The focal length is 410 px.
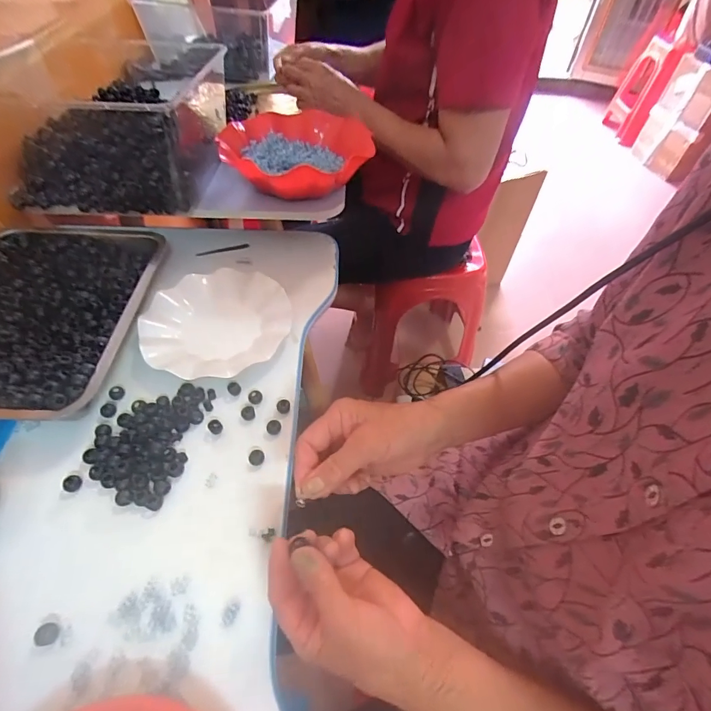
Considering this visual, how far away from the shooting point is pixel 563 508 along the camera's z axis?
0.303 metres

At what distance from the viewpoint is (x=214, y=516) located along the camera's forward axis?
1.273 ft

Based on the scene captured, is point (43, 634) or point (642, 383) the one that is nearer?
point (642, 383)

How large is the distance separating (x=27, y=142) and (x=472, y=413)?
70.5 cm

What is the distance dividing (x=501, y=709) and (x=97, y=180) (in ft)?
2.386

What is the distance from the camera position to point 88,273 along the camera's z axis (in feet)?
1.802

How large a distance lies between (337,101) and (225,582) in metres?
0.683

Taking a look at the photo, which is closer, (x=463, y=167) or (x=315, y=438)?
(x=315, y=438)

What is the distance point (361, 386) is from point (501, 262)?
0.680 m

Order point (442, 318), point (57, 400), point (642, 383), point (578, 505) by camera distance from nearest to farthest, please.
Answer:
point (642, 383) < point (578, 505) < point (57, 400) < point (442, 318)

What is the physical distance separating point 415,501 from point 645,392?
0.880 ft

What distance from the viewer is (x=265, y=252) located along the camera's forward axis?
62.7cm

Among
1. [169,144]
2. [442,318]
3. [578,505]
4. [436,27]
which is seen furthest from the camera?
[442,318]

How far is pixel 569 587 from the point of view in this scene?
28.4 centimetres

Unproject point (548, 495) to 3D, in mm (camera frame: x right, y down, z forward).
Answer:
(150, 109, 318)

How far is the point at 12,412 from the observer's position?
0.390 metres

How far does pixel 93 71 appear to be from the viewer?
78.3 cm

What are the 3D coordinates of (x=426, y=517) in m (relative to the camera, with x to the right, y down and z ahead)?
(0.076, 0.174, 0.439)

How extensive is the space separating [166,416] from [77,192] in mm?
367

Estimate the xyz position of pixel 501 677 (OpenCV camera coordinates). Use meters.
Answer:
(0.102, 0.225, 0.285)

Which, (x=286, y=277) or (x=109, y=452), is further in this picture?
(x=286, y=277)

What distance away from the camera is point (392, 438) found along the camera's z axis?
1.074ft

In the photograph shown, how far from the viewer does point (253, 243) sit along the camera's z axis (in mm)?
640
